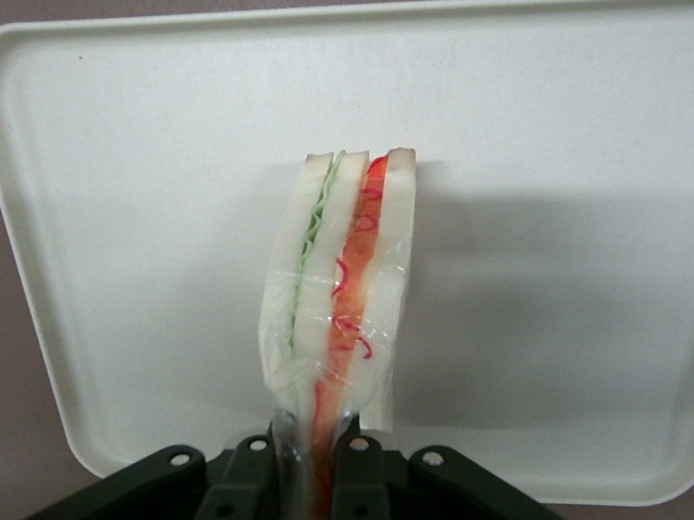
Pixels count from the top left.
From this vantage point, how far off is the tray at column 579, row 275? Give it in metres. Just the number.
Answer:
0.223
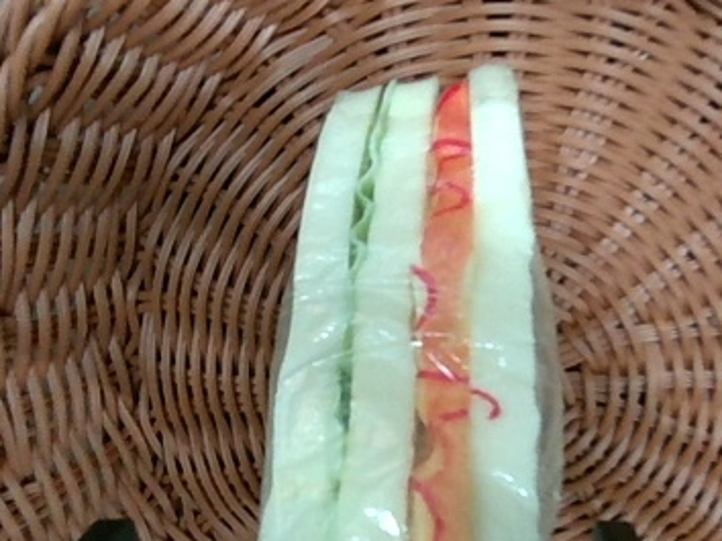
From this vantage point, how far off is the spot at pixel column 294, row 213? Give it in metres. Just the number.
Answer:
0.221
